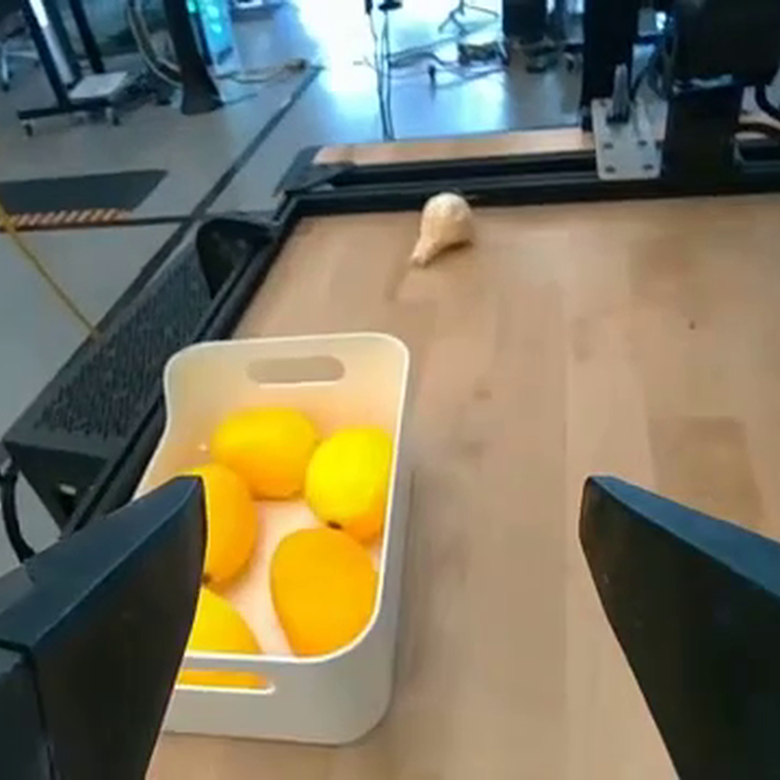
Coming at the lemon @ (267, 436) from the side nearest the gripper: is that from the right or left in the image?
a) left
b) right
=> b) right
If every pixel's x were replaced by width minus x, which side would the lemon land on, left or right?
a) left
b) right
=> b) right
